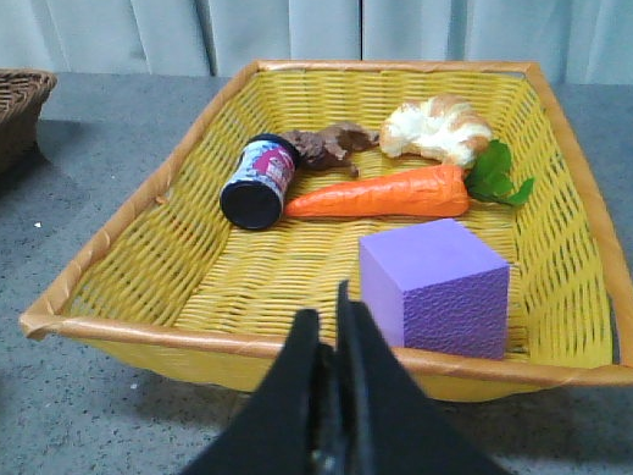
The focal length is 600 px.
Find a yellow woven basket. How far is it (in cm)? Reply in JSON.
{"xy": [188, 296], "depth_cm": 39.2}
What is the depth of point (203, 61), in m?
0.766
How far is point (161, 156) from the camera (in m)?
0.588
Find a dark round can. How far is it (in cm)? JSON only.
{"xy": [254, 192], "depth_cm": 43.9}
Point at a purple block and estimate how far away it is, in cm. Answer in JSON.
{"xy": [436, 281], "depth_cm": 29.1}
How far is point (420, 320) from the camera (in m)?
0.294
